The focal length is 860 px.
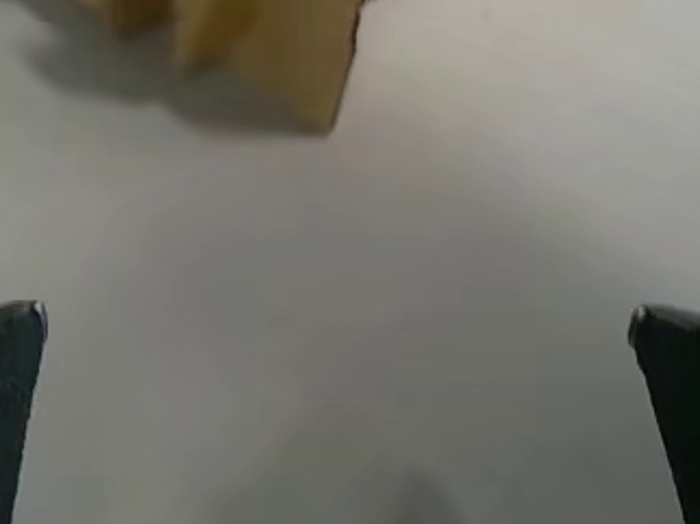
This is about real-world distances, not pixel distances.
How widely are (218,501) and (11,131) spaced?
80 millimetres

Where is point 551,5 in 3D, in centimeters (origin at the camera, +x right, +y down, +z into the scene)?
(5.0, -6.4, 22.2)

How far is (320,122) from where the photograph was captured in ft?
0.563

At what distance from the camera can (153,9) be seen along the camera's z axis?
0.175 meters

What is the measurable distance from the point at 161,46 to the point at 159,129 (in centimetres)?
2.5

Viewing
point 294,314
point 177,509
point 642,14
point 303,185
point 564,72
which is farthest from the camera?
point 642,14

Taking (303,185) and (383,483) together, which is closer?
(383,483)

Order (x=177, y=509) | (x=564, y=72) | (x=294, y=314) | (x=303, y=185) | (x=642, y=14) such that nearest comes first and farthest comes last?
(x=177, y=509), (x=294, y=314), (x=303, y=185), (x=564, y=72), (x=642, y=14)

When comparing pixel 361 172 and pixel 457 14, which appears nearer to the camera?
pixel 361 172

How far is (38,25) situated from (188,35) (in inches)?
1.38

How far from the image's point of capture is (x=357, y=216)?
0.158 metres

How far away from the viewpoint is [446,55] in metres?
0.197

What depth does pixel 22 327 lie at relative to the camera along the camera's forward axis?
0.093 meters

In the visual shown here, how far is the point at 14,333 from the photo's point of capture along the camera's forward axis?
0.296 feet

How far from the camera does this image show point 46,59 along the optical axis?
0.547 ft

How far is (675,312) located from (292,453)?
5.4cm

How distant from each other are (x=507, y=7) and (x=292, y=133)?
0.078 metres

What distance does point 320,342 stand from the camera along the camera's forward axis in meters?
0.137

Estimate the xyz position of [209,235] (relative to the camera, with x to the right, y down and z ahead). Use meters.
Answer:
(-0.024, -0.004, 0.147)

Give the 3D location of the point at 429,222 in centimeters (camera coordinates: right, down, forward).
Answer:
(1.4, -0.7, 16.1)

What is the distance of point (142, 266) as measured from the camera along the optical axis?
13.9 centimetres

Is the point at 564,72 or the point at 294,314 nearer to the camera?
the point at 294,314

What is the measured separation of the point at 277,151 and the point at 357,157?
1.6 cm
